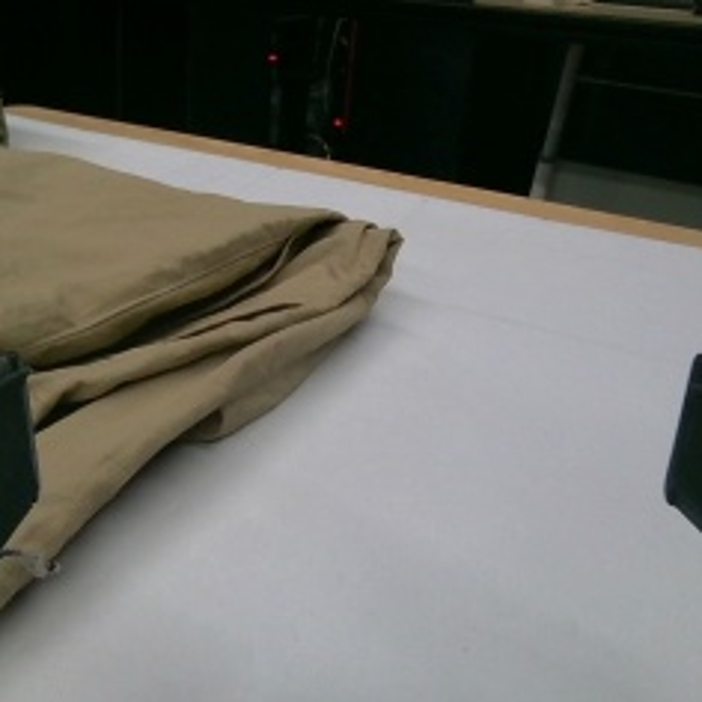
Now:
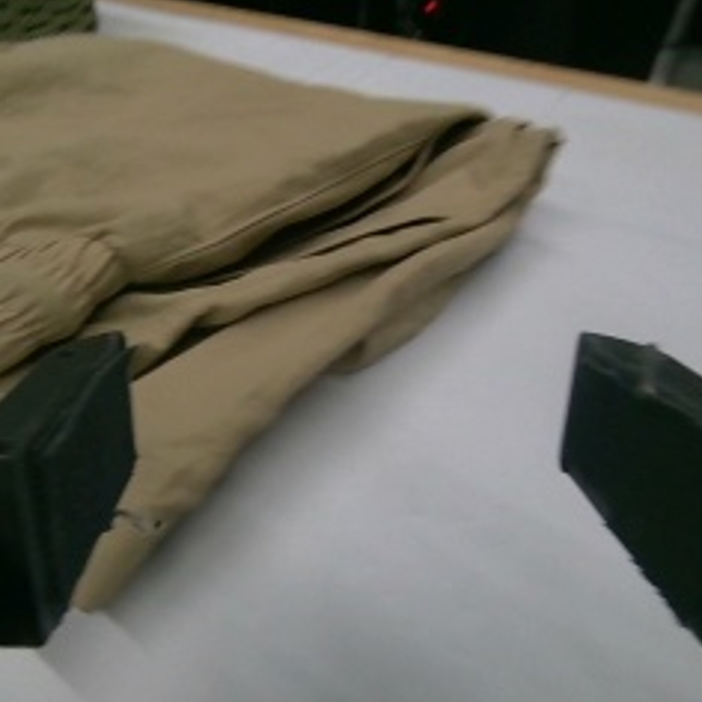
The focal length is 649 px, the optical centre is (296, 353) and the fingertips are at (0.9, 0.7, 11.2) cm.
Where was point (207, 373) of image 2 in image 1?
[69, 441]
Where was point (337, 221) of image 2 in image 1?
[207, 310]
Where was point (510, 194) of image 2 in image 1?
[357, 284]
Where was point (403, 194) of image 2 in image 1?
[267, 285]
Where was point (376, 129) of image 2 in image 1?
[240, 229]
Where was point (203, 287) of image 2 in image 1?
[71, 367]
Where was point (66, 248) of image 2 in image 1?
out of view
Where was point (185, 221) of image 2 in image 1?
[58, 309]
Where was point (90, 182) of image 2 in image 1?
out of view
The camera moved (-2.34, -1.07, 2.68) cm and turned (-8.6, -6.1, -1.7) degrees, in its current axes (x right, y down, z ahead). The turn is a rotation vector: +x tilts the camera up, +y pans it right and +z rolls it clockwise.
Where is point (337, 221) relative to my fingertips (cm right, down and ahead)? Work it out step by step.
Same point in image 1: (207, 310)
Lens distortion: small
Corrected for the turn = (207, 310) rotated by (8.6, 6.1, 1.7) degrees = (278, 210)
Parallax in x = 278 − 337 = -59 px
Pixels from centre = 278 − 296 = -18 px
Depth = (focal length × move right − pixels from centre × move ahead) ÷ parallax = (649 × (-2.34) − (-18) × 2.68) ÷ (-59) = (-1518.66 − (-48.24)) ÷ (-59) = -1470.42 ÷ (-59) = 24.9 cm
Right of the camera = (x − centre x) × depth ÷ focal length = (337 − 296) × 24.9 ÷ 649 = 1.6 cm
Down from the camera = (y − centre y) × depth ÷ focal length = (221 − 353) × 24.9 ÷ 649 = -5.1 cm
From the fingertips = (right, down, depth) − fingertips = (1.6, -5.1, 24.9) − (0.9, 0.7, 11.2) = (0.7, -5.8, 13.7) cm
Between the fingers? no
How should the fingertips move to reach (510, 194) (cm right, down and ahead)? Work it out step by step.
Same point in image 1: (357, 284)
Lens distortion: small
Corrected for the turn = (357, 284) rotated by (8.6, 6.1, 1.7) degrees = (434, 184)
Parallax in x = 434 − 510 = -76 px
Pixels from centre = 434 − 296 = 138 px
Depth = (focal length × move right − pixels from centre × move ahead) ÷ parallax = (649 × (-2.34) − 138 × 2.68) ÷ (-76) = (-1518.66 − 369.84) ÷ (-76) = -1888.5 ÷ (-76) = 24.8 cm
Right of the camera = (x − centre x) × depth ÷ focal length = (510 − 296) × 24.8 ÷ 649 = 8.2 cm
Down from the camera = (y − centre y) × depth ÷ focal length = (194 − 353) × 24.8 ÷ 649 = -6.1 cm
From the fingertips = (right, down, depth) − fingertips = (8.2, -6.1, 24.8) − (0.9, 0.7, 11.2) = (7.3, -6.8, 13.6) cm
Between the fingers? no
